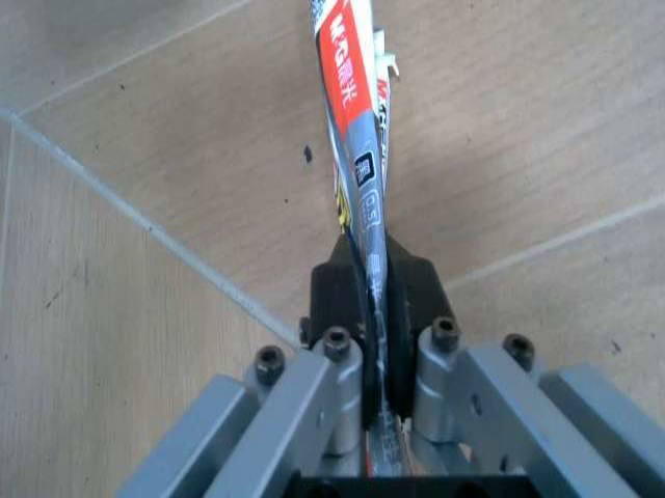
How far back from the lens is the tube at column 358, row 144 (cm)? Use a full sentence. The tube at column 358, row 144 appears at a camera distance of 11.9cm.
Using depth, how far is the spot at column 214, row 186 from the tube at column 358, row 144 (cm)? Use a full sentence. The real-world distance between the spot at column 214, row 186 and the tube at column 358, row 144 is approximately 7.9cm.
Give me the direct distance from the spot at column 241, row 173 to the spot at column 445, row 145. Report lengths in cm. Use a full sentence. A straight line from the spot at column 241, row 173 to the spot at column 445, row 145 would be 9.3cm long.
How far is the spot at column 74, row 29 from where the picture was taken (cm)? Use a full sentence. The depth of the spot at column 74, row 29 is 20.9cm.
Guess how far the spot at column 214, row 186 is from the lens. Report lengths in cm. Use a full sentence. From the viewpoint of this photo, the spot at column 214, row 186 is 16.3cm away.
